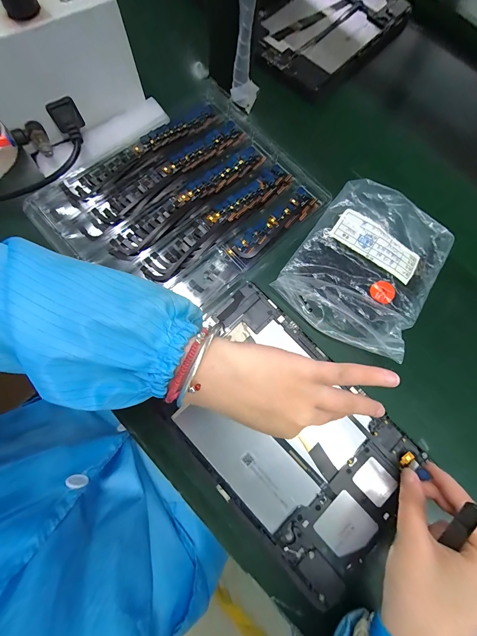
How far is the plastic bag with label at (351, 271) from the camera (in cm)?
28.7
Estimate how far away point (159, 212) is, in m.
0.294
